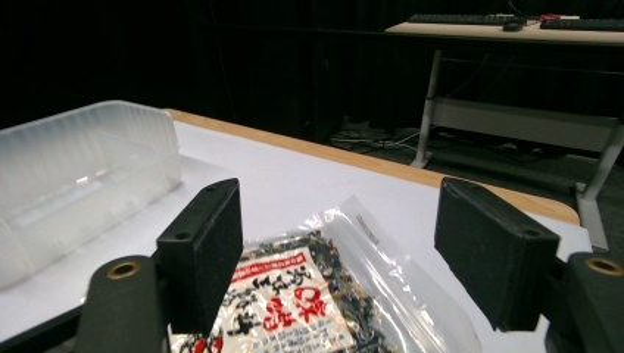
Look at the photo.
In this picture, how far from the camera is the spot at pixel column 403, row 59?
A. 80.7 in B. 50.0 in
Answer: A.
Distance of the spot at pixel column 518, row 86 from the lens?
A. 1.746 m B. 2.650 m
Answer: A.
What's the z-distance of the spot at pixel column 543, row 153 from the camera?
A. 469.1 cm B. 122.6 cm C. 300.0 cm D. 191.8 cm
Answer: D.
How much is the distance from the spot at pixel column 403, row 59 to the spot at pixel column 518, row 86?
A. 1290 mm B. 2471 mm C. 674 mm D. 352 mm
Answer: C.
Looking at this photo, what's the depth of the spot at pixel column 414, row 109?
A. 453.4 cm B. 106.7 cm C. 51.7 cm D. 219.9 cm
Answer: D.
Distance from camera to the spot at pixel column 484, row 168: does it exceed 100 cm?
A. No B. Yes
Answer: B.
